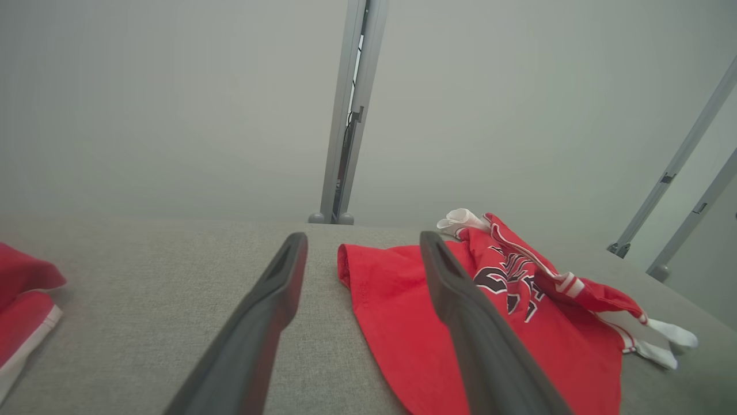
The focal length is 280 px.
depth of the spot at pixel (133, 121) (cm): 52
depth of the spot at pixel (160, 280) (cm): 25
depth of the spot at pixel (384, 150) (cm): 67
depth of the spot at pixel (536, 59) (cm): 62
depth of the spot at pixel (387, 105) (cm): 62
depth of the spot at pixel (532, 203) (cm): 82
